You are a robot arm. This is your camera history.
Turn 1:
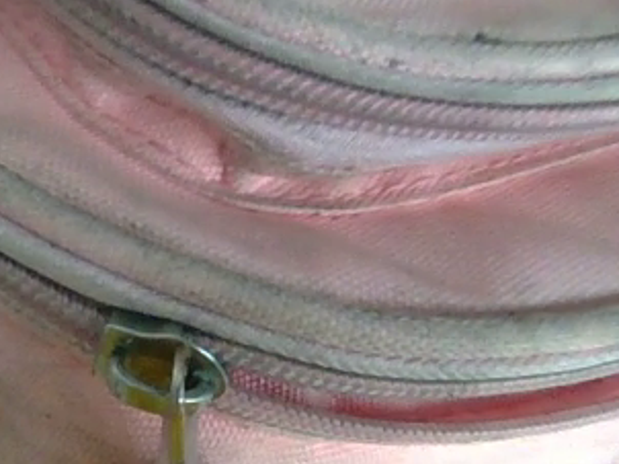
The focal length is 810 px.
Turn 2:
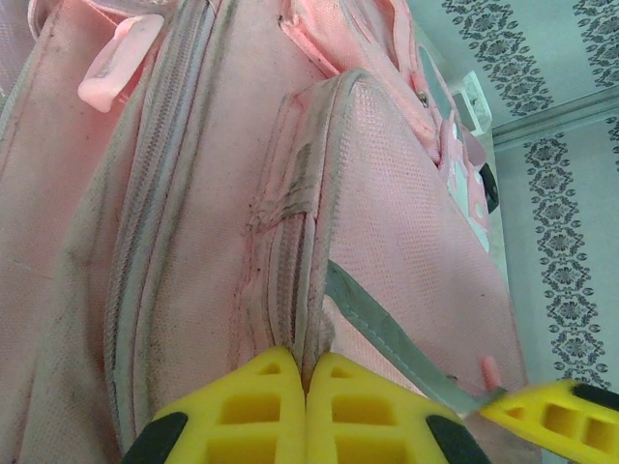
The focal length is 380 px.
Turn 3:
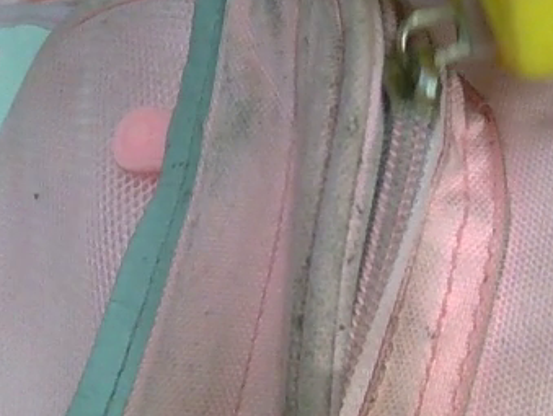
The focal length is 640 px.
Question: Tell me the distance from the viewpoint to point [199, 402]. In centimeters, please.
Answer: approximately 10.7 cm

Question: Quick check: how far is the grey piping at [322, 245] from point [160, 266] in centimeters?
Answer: approximately 3.8 cm

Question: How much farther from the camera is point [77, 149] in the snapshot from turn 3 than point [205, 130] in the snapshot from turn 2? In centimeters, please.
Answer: 2.1 cm

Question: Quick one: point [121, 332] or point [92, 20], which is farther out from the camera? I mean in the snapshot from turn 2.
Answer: point [92, 20]

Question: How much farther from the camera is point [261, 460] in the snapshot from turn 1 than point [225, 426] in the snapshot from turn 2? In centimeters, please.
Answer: 4.1 cm

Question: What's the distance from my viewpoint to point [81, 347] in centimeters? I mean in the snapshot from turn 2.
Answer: approximately 10.4 cm

